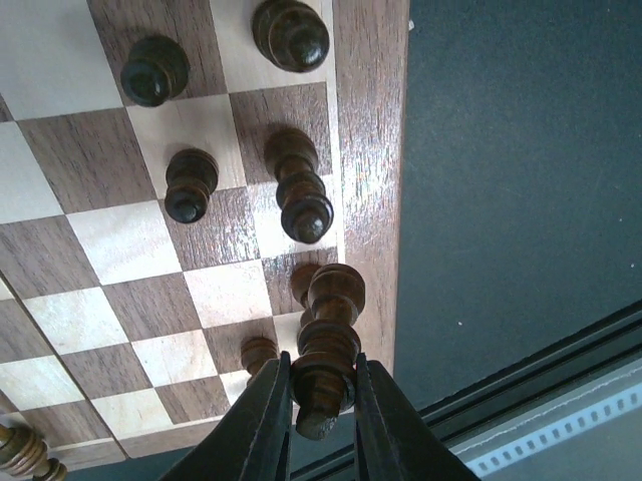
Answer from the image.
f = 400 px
Checking pixel x=202, y=70 against pixel x=462, y=392, the one with less depth is pixel x=202, y=70.
Measured point to point, pixel x=462, y=392 and pixel x=202, y=305 are 199 mm apart.
For pixel x=95, y=413 versus pixel x=8, y=176, closer to the camera is pixel x=8, y=176.
Of pixel x=202, y=305 and pixel x=488, y=232, the one sitting further away is pixel x=488, y=232.
The image puts pixel x=73, y=397 at a depth of 174 mm.
